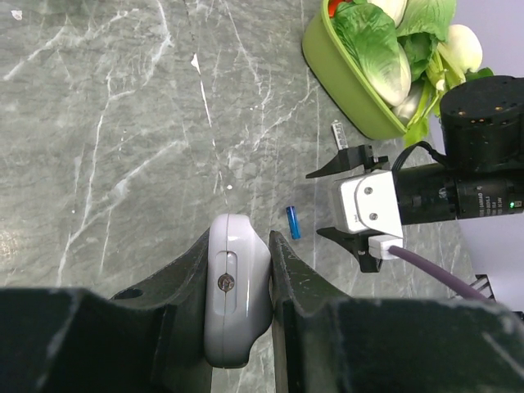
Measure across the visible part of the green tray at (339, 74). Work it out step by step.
Physical size: about 22.4 cm
Edge pixels: (311, 21), (382, 139)
Apparent size = sqrt((382 - 311)^2 + (139 - 21)^2) = 138 px
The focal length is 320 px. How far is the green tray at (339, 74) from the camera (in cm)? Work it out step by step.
Depth = focal length * physical size / apparent size = 320 * 22.4 / 138 = 51.9 cm
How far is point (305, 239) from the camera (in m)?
0.432
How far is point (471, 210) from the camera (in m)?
0.276
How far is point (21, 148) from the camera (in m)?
0.266
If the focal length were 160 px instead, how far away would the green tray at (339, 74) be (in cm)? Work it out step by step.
Depth = focal length * physical size / apparent size = 160 * 22.4 / 138 = 26.0 cm
